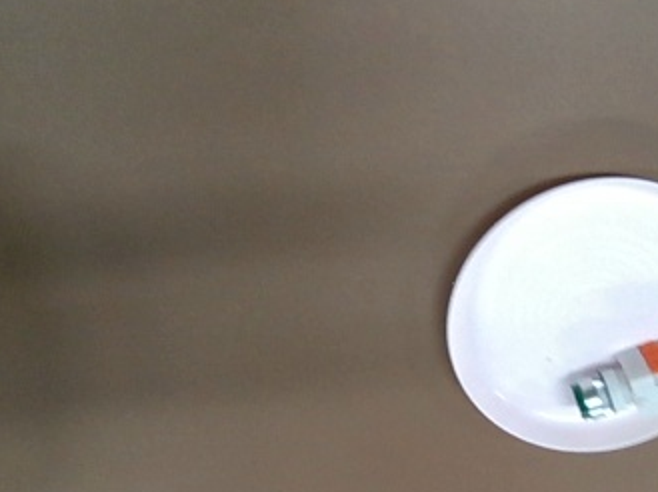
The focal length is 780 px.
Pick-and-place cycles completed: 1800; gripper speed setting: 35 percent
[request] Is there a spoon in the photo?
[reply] No, there's no spoon.
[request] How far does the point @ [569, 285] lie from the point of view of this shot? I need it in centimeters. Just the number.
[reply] 45.5
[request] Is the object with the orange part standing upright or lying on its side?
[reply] It is lying on its side.
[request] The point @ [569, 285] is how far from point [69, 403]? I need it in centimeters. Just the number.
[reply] 32.9
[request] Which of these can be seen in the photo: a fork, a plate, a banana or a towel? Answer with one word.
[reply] Plate
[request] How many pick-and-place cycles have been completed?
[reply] 1800 cycles
